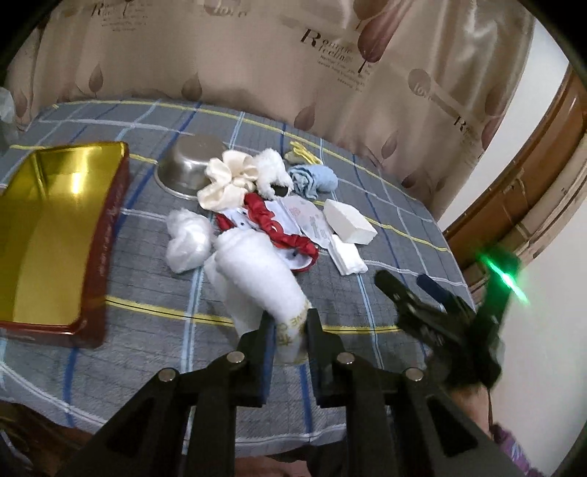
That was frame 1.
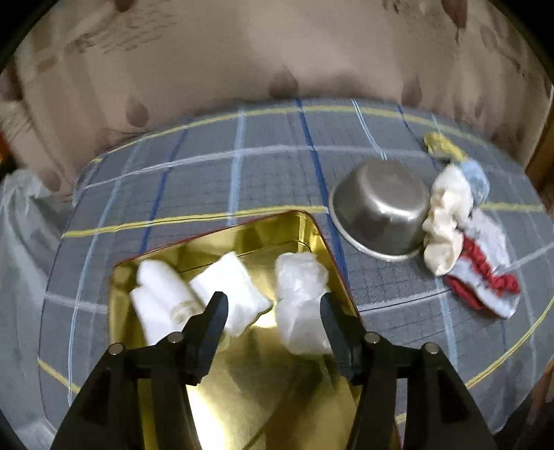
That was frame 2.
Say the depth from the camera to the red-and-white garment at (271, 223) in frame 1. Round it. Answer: 25 cm or so.
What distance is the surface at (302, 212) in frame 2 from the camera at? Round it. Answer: Looks like 16 cm.
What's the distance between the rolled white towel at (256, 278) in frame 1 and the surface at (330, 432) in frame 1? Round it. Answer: approx 17 cm
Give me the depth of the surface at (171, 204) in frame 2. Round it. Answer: It's about 24 cm away.
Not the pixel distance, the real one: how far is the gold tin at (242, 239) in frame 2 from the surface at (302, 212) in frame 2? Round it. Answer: About 5 cm, straight-line.
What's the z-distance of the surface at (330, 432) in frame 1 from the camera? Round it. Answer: Its depth is about 16 cm.
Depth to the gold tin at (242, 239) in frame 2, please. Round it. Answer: Its depth is about 17 cm.
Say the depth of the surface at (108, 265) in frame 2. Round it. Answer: Maybe 20 cm.
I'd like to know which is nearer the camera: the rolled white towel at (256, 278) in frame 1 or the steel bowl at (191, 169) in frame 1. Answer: The rolled white towel is closer.
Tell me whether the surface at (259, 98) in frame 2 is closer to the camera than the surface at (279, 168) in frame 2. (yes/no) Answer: no
